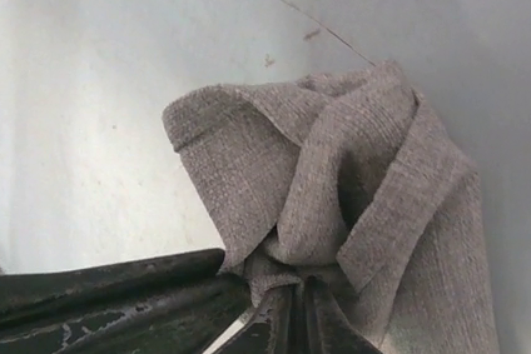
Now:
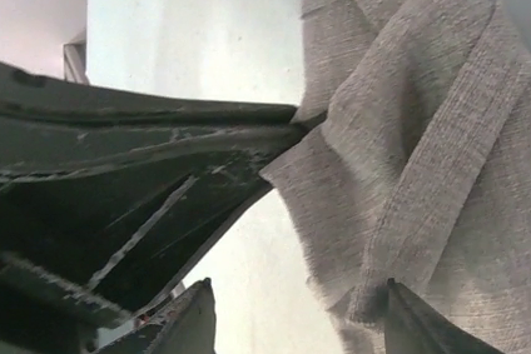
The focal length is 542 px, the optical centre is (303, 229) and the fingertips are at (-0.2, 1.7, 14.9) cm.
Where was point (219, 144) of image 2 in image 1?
[130, 331]
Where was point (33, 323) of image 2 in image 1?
out of view
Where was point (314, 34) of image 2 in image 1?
[212, 161]
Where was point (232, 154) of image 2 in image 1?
[148, 334]
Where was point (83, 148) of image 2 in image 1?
out of view
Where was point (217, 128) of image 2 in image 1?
[123, 308]
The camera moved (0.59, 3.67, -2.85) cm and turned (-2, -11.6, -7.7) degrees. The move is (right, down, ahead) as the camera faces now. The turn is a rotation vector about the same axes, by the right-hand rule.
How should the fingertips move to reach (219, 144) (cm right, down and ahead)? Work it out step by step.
Match in image 1: (130, 331)
Lens distortion: small
Corrected for the turn = (130, 331) rotated by (2, 11.6, 7.7) degrees = (235, 292)
Parallax in y = 292 - 144 = 148 px
Pixels from centre = 292 - 229 = 63 px
Depth = (focal length * move down - pixels from centre * move ahead) / parallax = (542 * 3.67 - 63 * (-2.85)) / 148 = (1989.14 - (-179.55)) / 148 = 2168.69 / 148 = 14.7 cm
Right of the camera = (x - centre x) * depth / focal length = (219 - 303) * 14.7 / 542 = -2.3 cm
Down from the camera = (y - centre y) * depth / focal length = (144 - 229) * 14.7 / 542 = -2.3 cm
From the fingertips = (right, down, depth) - fingertips = (-2.3, -2.3, 14.7) - (-0.2, 1.7, 14.9) = (-2.1, -4.0, -0.2) cm
If I closed now, would that point be between the fingertips? no
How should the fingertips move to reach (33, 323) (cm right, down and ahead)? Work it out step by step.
Match in image 1: out of view, so can't triangulate
Depth ≈ 15.6 cm
Right of the camera = (x - centre x) * depth / focal length = (33 - 303) * 15.6 / 542 = -7.8 cm
Down from the camera = (y - centre y) * depth / focal length = (323 - 229) * 15.6 / 542 = 2.7 cm
From the fingertips = (right, down, depth) - fingertips = (-7.8, 2.7, 15.6) - (-0.2, 1.7, 14.9) = (-7.6, 1.0, 0.7) cm
If I closed now, would that point be between the fingertips? no
